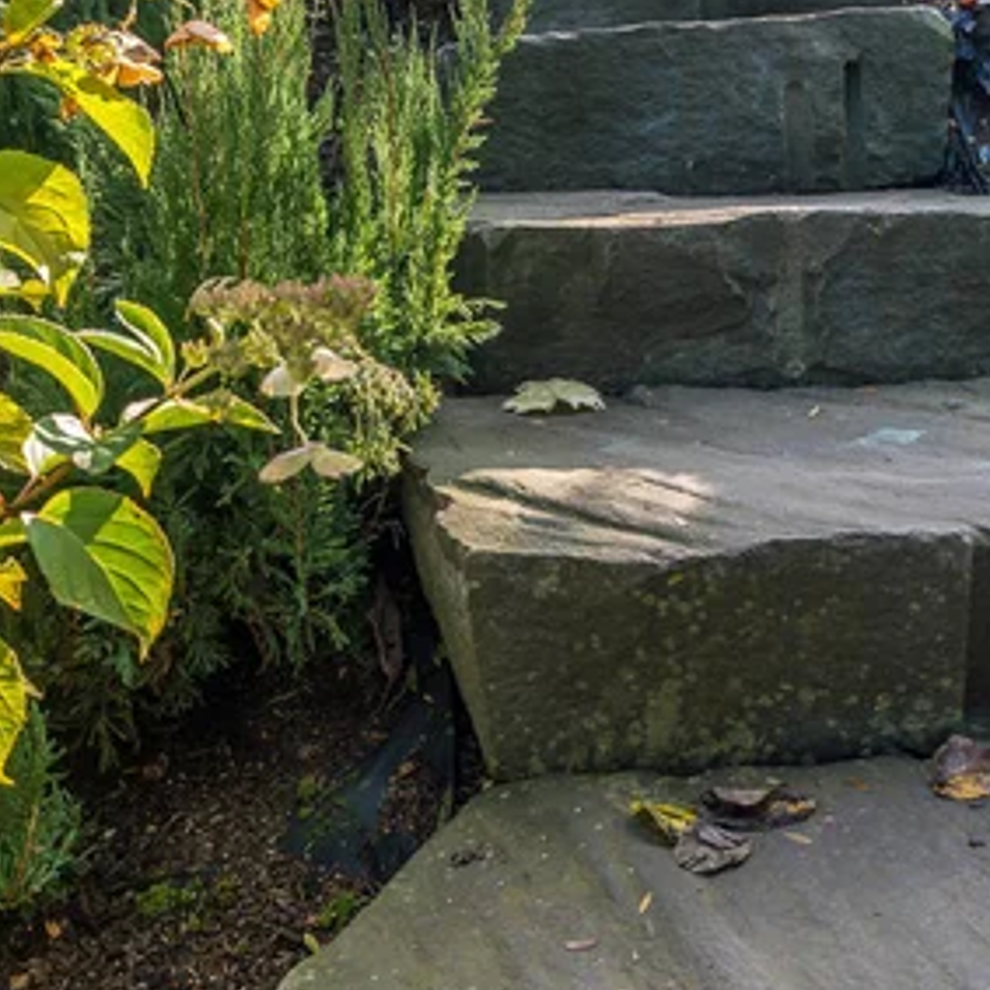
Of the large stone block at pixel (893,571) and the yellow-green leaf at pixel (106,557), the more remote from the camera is the large stone block.
